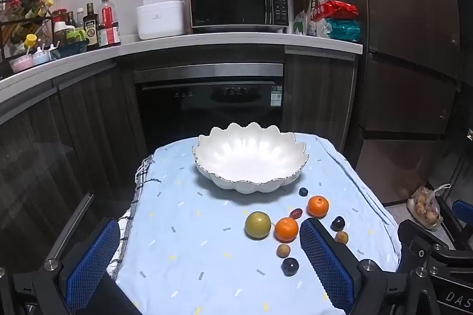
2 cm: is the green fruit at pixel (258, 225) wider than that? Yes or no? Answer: Yes.
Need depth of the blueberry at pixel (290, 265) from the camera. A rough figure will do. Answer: 30 cm.
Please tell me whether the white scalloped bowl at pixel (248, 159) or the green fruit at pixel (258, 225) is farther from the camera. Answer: The white scalloped bowl.
